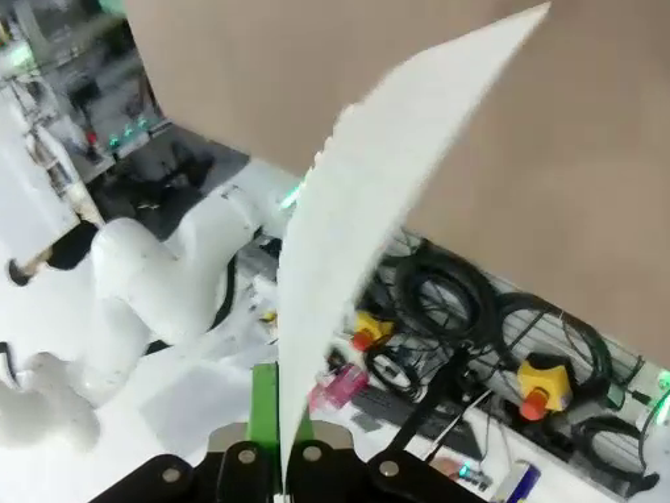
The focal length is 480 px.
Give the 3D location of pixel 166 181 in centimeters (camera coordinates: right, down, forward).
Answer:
(-118.1, -50.7, 321.1)

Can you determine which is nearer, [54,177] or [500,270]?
[500,270]

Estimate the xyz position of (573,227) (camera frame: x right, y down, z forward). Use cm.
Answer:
(20.5, -2.3, 37.8)

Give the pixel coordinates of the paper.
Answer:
(350, 207)

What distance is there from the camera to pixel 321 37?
17.36 inches

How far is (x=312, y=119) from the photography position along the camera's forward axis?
53.6 cm

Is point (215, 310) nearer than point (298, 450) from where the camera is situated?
No

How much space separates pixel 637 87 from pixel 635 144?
4.4 centimetres

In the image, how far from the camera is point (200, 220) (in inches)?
30.17

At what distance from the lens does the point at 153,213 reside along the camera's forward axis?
3.12 meters

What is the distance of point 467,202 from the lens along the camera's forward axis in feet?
1.49

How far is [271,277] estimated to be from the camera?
117.4 cm

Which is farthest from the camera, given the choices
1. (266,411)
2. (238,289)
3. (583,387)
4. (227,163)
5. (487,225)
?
(227,163)

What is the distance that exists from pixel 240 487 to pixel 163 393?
132.3cm

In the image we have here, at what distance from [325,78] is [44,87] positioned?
213.5cm

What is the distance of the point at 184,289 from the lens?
29.39 inches

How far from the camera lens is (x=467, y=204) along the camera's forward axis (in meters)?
0.46

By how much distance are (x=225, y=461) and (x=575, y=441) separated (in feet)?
2.86
